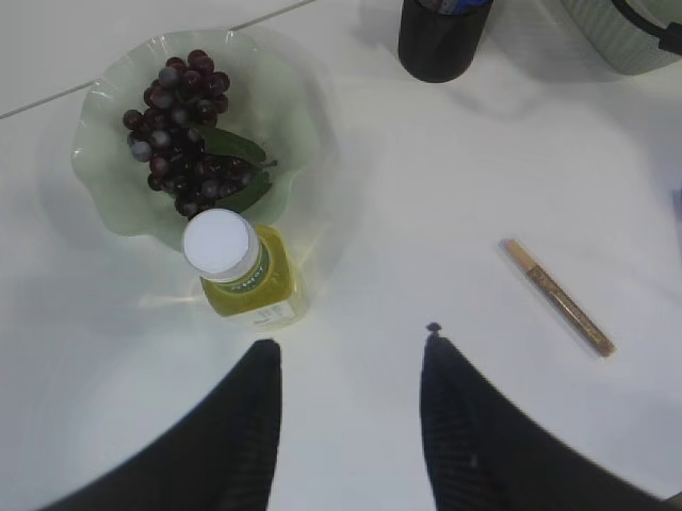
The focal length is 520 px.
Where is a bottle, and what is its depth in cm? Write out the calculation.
Position in the image: (252, 282)
Endpoints: (204, 289), (285, 248)
Size in pixels = √((285 − 204)² + (289 − 248)²) = 91 px
Actual size ≈ 6.1 cm
Depth = focal length × actual size ÷ size in pixels = 520 × 6.1 ÷ 91 = 34.9 cm
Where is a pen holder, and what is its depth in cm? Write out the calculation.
Position in the image: (437, 43)
Endpoints: (399, 41), (477, 41)
Size in pixels = 477 − 399 = 78 px
Actual size ≈ 7.6 cm
Depth = focal length × actual size ÷ size in pixels = 520 × 7.6 ÷ 78 = 50.7 cm
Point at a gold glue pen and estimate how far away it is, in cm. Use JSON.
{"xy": [536, 274], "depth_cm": 48.0}
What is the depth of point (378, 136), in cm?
53.3
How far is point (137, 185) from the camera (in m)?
0.502
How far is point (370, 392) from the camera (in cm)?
46.5
